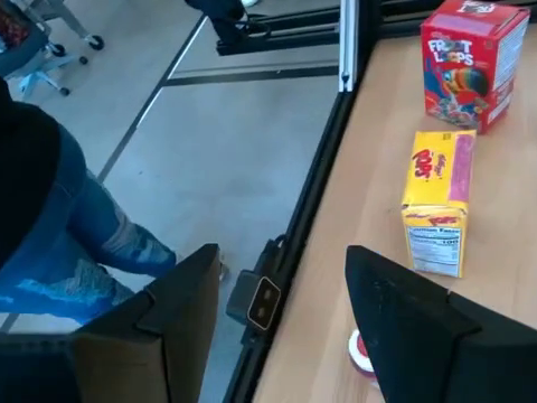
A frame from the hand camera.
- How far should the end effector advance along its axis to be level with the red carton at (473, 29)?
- Roughly 0.247 meters.
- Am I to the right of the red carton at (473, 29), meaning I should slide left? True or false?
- False.
